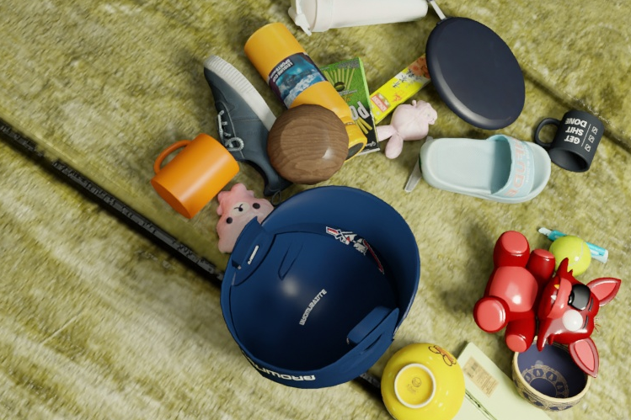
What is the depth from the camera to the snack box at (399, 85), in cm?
124.8
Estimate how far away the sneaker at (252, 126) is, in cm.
113.0
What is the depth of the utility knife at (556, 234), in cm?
124.5
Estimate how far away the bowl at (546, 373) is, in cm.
112.7
